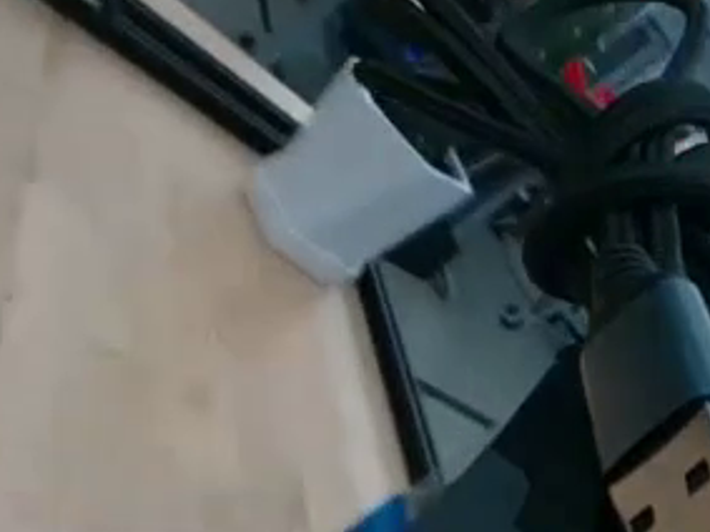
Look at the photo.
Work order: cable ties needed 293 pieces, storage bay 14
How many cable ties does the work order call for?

The work order calls for 293 pieces.

please estimate depth for the surface at x=651, y=111
(in millimeters) A rough figure will do. Digits only.

122

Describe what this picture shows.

A blurry, tilted view shows a pale wooden surface with a dark edge, a light grey hollow piece at its corner, and a bundle of black cables with a USB-style plug on the right.

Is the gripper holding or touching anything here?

It's not clear from this photo whether the gripper is holding or touching anything.

